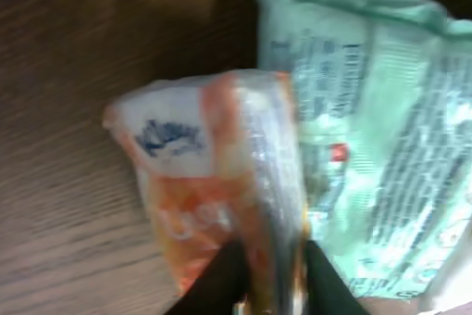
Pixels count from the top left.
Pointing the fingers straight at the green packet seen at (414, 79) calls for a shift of 4.2cm to the right and 5.4cm up.
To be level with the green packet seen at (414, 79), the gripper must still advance 1.3cm.
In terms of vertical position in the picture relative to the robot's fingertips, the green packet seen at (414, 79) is further up.
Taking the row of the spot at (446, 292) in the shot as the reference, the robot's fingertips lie above it.
